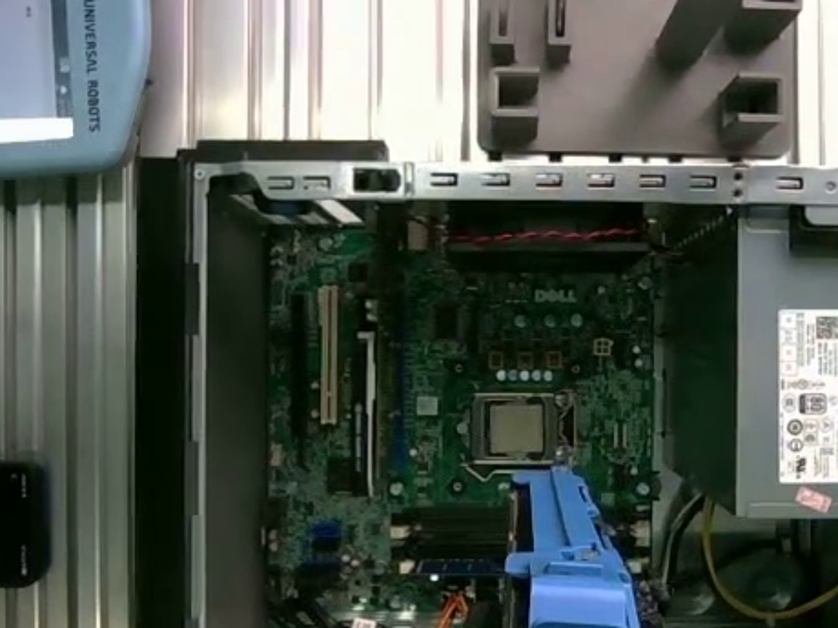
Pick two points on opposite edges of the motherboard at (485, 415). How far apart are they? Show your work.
Actual size ≈ 24.3 cm
Opposite edges: (270, 415), (654, 415)
Size in the image = 654 - 270 = 384 px
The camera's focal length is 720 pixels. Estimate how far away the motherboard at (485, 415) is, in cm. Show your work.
Depth = focal length · actual size / size in the image = 720 · 24.3 / 384 = 45.6 cm
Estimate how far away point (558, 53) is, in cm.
45.6
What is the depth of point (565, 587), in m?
0.127
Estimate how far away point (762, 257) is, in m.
0.320
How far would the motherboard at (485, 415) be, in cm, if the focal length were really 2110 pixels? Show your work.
Depth = focal length · actual size / size in the image = 2110 · 24.3 / 384 = 133.5 cm
